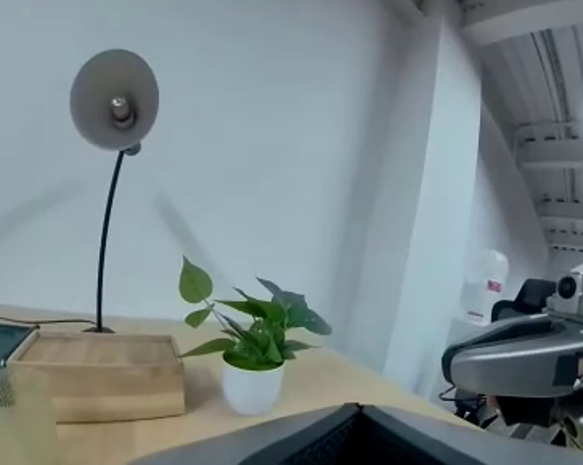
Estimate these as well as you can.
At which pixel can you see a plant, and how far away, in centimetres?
<254, 334>, 32.1 cm
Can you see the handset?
No
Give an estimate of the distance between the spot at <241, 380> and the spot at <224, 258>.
Around 53.8 cm
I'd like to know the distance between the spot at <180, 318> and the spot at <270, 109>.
Around 76.0 cm
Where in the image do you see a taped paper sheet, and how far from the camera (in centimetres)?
I'd need a view that shows the taped paper sheet, and this one doesn't.
